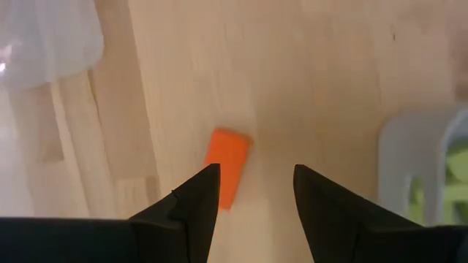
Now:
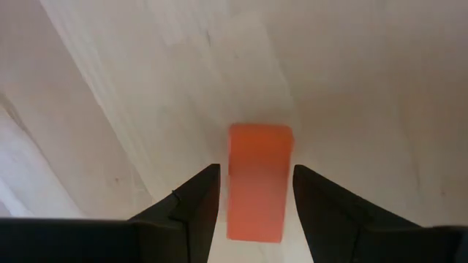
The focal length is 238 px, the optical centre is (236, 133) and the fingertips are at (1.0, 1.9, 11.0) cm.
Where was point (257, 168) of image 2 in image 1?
[224, 157]
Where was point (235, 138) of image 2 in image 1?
[216, 137]
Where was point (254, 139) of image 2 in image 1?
[226, 138]
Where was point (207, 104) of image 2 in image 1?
[206, 114]
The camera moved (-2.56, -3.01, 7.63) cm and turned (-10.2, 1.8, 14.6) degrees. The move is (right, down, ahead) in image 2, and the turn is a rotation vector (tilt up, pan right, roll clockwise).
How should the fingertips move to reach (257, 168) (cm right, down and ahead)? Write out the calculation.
Match in image 1: (224, 157)
Lens distortion: small
With the camera's turn undone = (224, 157) rotated by (10.2, -1.8, -14.6) degrees = (218, 118)
Parallax in y = 118 - 168 = -50 px
Pixels from centre = 118 - 133 = -15 px
Depth = (focal length · move down - pixels from centre · move ahead) / parallax = (238 · (-3.01) - (-15) · 7.63) / (-50) = (-716.38 - (-114.45)) / (-50) = -601.93 / (-50) = 12.0 cm
Right of the camera = (x - centre x) · depth / focal length = (257 - 236) · 12.0 / 238 = 1.1 cm
Down from the camera = (y - centre y) · depth / focal length = (168 - 133) · 12.0 / 238 = 1.8 cm
Offset = (right, down, depth) - fingertips = (1.1, 1.8, 12.0) - (1.0, 1.9, 11.0) = (0.1, -0.1, 1.0) cm
Between the fingers? maybe
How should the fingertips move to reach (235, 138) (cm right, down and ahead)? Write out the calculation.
Match in image 1: (216, 137)
Lens distortion: small
With the camera's turn undone = (216, 137) rotated by (10.2, -1.8, -14.6) degrees = (204, 101)
Parallax in y = 101 - 138 = -37 px
Pixels from centre = 101 - 133 = -32 px
Depth = (focal length · move down - pixels from centre · move ahead) / parallax = (238 · (-3.01) - (-32) · 7.63) / (-37) = (-716.38 - (-244.16)) / (-37) = -472.22 / (-37) = 12.8 cm
Right of the camera = (x - centre x) · depth / focal length = (235 - 236) · 12.8 / 238 = -0.1 cm
Down from the camera = (y - centre y) · depth / focal length = (138 - 133) · 12.8 / 238 = 0.3 cm
Offset = (right, down, depth) - fingertips = (-0.1, 0.3, 12.8) - (1.0, 1.9, 11.0) = (-1.1, -1.6, 1.8) cm
Between the fingers? no
